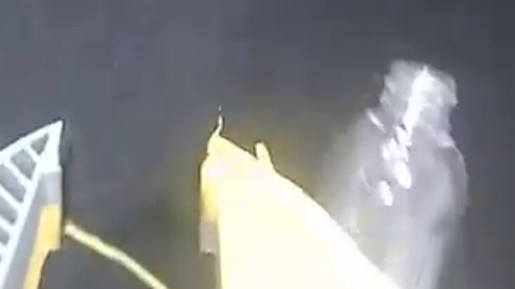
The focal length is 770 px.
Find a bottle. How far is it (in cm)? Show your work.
Location: (395, 182)
Edges: (332, 152), (465, 202)
Apparent span = sqrt((465 - 332)^2 + (202 - 152)^2) = 142 px
Physical span ≈ 4.8 cm
Distance from the camera = focal length * physical span / apparent span = 770 * 4.8 / 142 = 26.0 cm
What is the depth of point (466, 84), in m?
0.242
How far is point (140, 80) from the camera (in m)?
0.241
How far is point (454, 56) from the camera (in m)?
0.239
